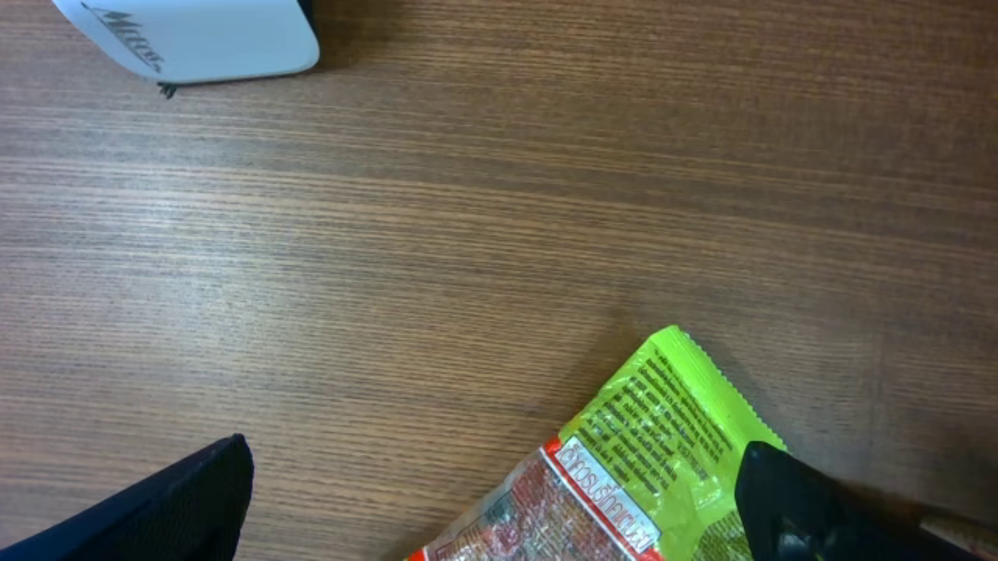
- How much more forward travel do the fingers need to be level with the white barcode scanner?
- around 15.9 centimeters
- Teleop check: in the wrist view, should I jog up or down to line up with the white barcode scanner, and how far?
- up by 7.5 centimeters
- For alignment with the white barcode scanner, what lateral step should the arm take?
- left by 13.0 centimeters
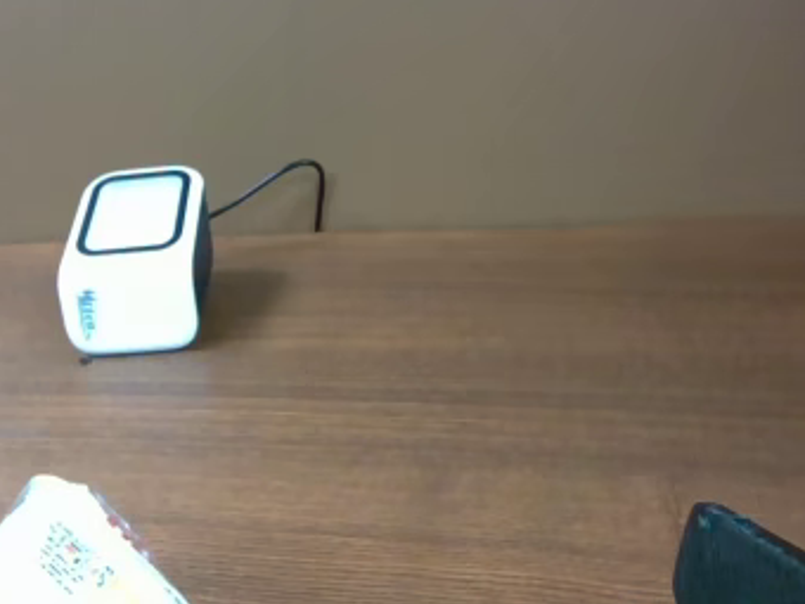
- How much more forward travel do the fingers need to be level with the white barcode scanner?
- around 37.3 centimeters
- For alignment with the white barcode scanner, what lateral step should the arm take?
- left by 11.1 centimeters
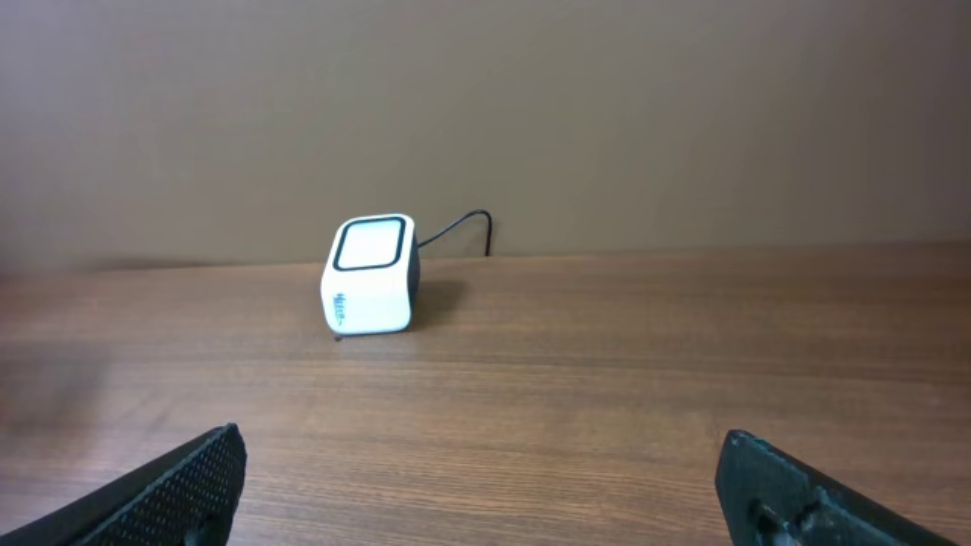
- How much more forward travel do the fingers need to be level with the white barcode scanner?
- around 37.2 centimeters
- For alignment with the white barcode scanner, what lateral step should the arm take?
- left by 11.0 centimeters
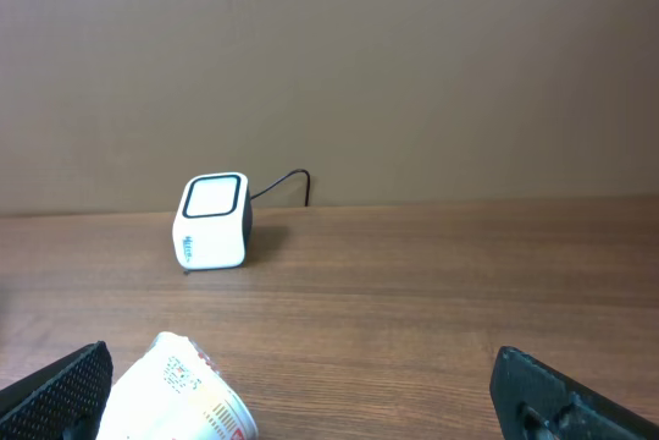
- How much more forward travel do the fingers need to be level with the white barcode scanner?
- around 37.5 centimeters
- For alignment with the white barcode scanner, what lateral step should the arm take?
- left by 11.1 centimeters
